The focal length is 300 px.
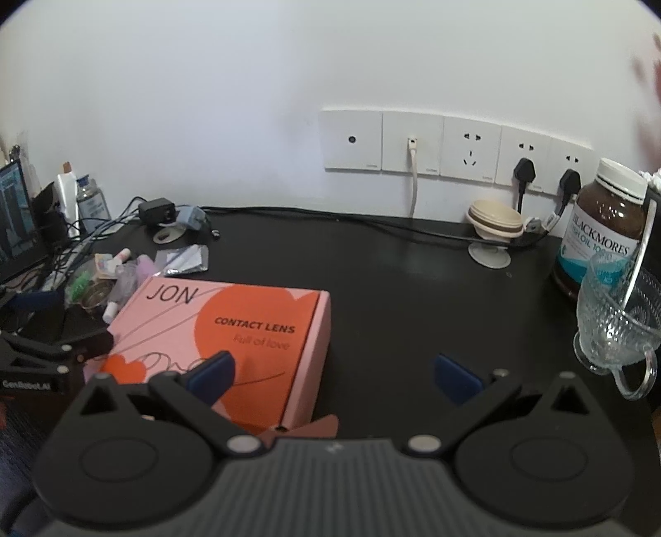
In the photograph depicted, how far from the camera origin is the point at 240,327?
20.2 cm

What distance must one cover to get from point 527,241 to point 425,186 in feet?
0.561

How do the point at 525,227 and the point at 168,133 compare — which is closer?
the point at 525,227

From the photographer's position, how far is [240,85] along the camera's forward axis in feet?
1.243

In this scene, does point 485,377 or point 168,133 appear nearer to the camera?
point 485,377

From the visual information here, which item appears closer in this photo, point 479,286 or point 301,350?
point 301,350

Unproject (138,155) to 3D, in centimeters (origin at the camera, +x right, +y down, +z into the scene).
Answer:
(-38.5, -25.0, 48.0)

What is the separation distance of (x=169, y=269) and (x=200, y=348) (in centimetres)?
20.2

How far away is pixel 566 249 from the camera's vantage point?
0.271 m

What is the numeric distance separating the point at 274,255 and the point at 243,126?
0.733 feet

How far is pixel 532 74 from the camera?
0.278 m

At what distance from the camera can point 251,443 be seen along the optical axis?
5.6 centimetres

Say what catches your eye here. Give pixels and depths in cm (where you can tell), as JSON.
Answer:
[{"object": "screen", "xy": [17, 223]}, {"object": "spoon", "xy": [638, 260]}, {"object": "box", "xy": [231, 331], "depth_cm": 19.9}, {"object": "beige lidded stand", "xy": [494, 223], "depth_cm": 35.5}, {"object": "fish oil jar", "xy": [603, 236]}]

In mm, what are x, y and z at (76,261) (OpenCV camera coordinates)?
(-511, -39, 452)

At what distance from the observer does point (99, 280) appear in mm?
318

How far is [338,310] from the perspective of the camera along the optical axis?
0.297 m

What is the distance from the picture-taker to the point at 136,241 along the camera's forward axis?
433 mm

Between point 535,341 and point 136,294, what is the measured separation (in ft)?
1.238
